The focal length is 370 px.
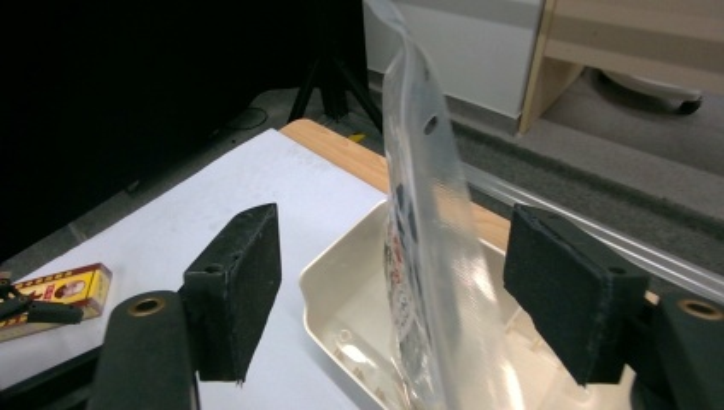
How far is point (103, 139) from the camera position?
49.56 inches

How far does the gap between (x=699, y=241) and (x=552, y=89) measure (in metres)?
0.737

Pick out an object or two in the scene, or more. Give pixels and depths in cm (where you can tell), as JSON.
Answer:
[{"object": "bag", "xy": [427, 257]}, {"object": "box", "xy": [55, 296]}, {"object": "tray", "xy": [342, 282], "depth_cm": 35.0}]

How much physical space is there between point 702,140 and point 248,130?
178.5cm

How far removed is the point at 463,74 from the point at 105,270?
137.0 centimetres

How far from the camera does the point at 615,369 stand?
72mm

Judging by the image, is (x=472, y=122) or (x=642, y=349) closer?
(x=642, y=349)

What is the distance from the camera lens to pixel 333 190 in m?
0.494

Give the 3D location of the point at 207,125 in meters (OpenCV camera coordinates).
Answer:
(-0.643, -0.336, 1.552)

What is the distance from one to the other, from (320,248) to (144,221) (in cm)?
25.7

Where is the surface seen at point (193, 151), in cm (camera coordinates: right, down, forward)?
(-71.1, -23.2, 157.5)

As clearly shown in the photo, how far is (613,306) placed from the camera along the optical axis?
67mm

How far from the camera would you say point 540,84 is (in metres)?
1.339

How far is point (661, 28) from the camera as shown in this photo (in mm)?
968

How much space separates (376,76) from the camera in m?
1.768

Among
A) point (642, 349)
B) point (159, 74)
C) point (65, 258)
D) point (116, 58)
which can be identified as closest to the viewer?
point (642, 349)

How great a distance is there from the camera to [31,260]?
1.334 metres

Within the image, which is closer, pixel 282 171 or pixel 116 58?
pixel 282 171
